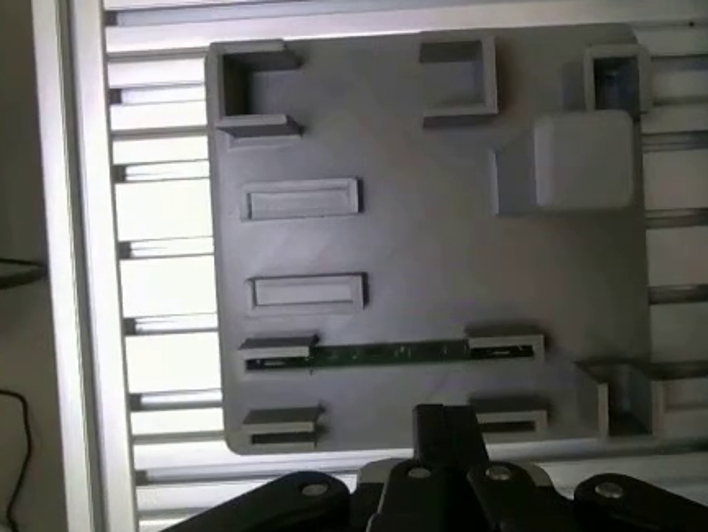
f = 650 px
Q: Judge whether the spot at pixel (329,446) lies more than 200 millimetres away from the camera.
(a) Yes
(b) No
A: a
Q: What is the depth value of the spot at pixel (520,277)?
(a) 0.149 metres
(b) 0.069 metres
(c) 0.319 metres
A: c
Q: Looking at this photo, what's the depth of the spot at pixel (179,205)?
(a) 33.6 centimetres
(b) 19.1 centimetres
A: a
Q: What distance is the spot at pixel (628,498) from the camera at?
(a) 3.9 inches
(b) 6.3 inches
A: a
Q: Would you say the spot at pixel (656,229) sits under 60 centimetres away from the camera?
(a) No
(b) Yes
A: b
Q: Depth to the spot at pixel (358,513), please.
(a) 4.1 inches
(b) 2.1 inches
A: a
